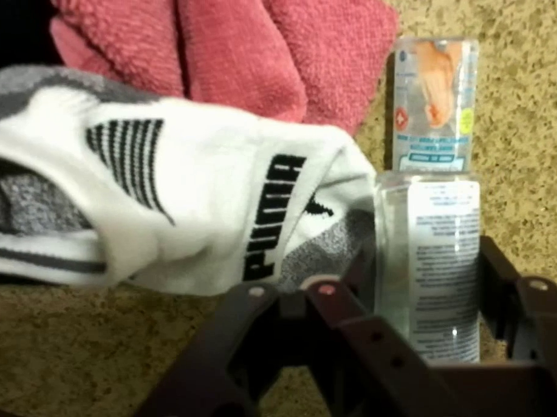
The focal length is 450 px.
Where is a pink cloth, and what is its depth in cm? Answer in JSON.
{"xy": [280, 58], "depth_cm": 16.7}
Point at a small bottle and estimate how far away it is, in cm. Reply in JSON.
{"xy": [426, 202], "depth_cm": 14.7}
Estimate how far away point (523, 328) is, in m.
0.12
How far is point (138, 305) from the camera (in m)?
0.23
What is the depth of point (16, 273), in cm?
12.4
